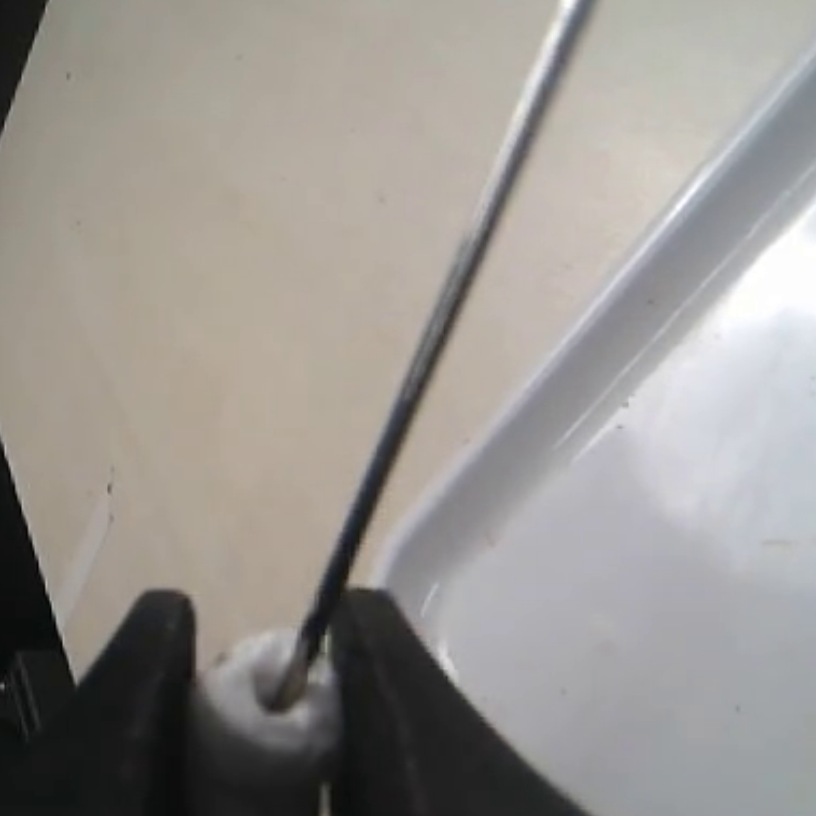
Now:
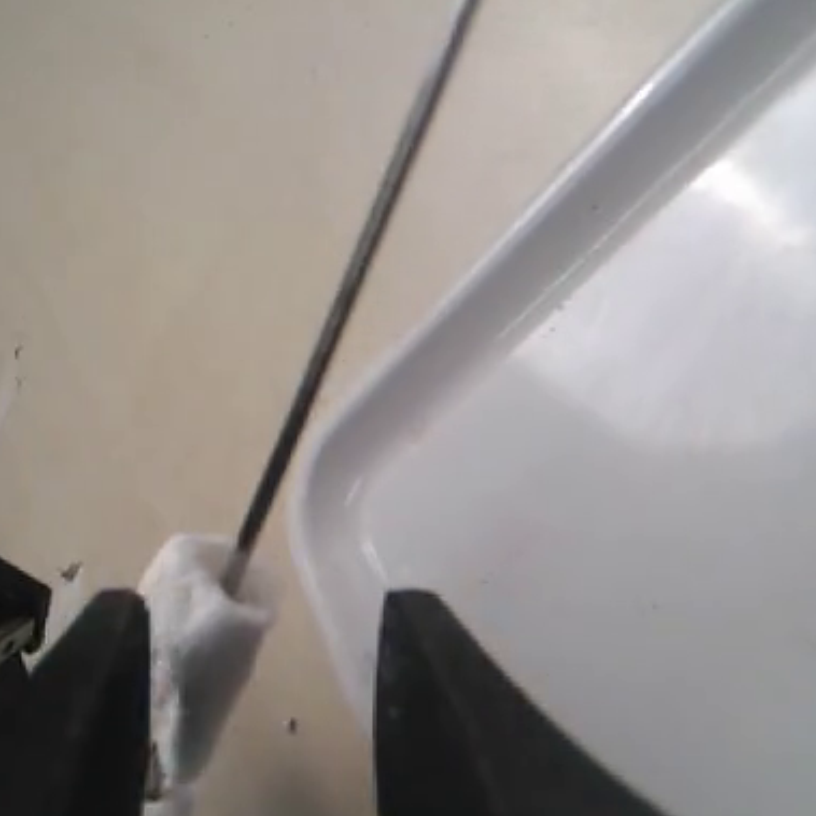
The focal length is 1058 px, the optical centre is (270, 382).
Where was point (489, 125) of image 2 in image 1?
[550, 232]
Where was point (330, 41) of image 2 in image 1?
[398, 170]
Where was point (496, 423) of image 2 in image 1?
[569, 523]
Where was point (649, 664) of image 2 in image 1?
[741, 772]
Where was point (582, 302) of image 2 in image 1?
[649, 395]
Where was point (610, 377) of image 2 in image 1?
[681, 468]
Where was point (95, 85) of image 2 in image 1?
[185, 230]
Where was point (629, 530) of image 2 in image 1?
[711, 627]
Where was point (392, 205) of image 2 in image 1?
[460, 316]
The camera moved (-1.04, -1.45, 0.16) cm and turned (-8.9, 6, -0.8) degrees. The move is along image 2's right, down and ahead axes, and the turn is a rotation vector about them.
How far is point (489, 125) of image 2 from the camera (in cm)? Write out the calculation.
In image 1: (550, 232)
Lens distortion: small
Corrected for the turn = (550, 232) rotated by (8.9, -6, 0.8) degrees = (445, 68)
Parallax in y = 68 − 125 = -57 px
Pixels from centre = 68 − 382 = -314 px
Depth = (focal length × move down − pixels from centre × move ahead) ÷ parallax = (1058 × (-1.45) − (-314) × 0.16) ÷ (-57) = (-1534.1 − (-50.24)) ÷ (-57) = -1483.86 ÷ (-57) = 26.0 cm
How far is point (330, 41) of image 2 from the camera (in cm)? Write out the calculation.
In image 1: (398, 170)
Lens distortion: small
Corrected for the turn = (398, 170) rotated by (8.9, -6, 0.8) degrees = (294, -5)
Parallax in y = -5 − 41 = -46 px
Pixels from centre = -5 − 382 = -387 px
Depth = (focal length × move down − pixels from centre × move ahead) ÷ parallax = (1058 × (-1.45) − (-387) × 0.16) ÷ (-46) = (-1534.1 − (-61.92)) ÷ (-46) = -1472.18 ÷ (-46) = 32.0 cm
